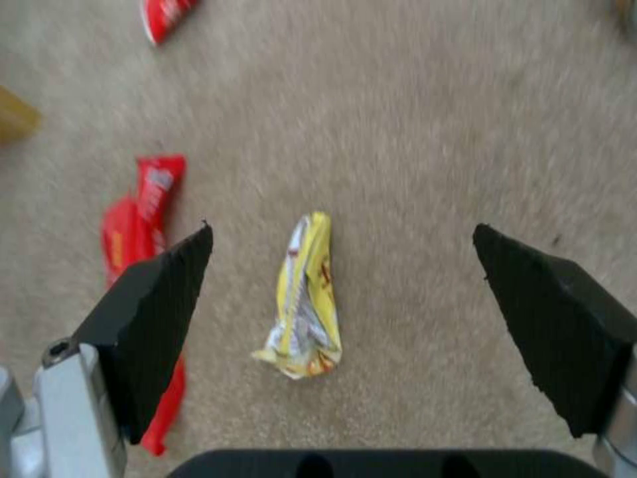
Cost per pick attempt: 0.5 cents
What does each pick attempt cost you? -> 0.5 cents
i need the depth for the carpet at pixel (431, 119) -> approximately 9.4 inches
is the point at (347, 402) closer than 15 inches to the camera -> yes
Which one is closer to the lens, the point at (463, 99) or the point at (26, 357), in this image? -> the point at (463, 99)
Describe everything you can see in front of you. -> A crumpled yellow and silver wrapper lies on a beige, carpet-like surface between my two dark gripper fingers. Red wrapper-like items lie to the left, partly hidden behind the left finger, and another red item is cut off at the top edge. Part of a yellowish object shows at the left edge, and something else is just visible in the top right corner.
Distance of the point at (321, 356) from the lens? -> approximately 8.8 inches
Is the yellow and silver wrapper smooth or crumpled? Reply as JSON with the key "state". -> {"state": "crumpled"}
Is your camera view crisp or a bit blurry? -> It is a bit blurry.
